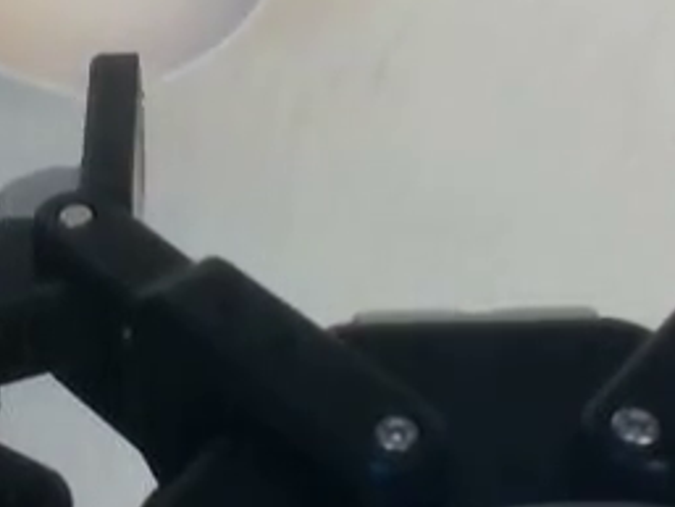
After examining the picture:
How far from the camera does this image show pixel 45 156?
57.0 cm

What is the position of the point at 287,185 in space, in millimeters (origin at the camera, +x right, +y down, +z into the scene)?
(-18, -25, 589)

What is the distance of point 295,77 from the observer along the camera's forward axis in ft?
1.846

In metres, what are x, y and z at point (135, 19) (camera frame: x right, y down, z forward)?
(-0.064, -0.074, 0.506)

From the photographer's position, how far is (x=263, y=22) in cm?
54.8

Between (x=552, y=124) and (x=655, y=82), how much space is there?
38 millimetres

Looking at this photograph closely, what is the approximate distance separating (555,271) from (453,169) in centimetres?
6.6

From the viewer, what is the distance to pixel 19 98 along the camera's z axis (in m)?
0.555

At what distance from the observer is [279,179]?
587 mm

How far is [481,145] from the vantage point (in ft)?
1.929

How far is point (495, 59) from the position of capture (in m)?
0.567

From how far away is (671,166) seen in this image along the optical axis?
602 mm

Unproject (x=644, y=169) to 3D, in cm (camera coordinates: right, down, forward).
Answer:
(11.2, -3.1, 60.2)

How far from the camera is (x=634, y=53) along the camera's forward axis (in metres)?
0.572
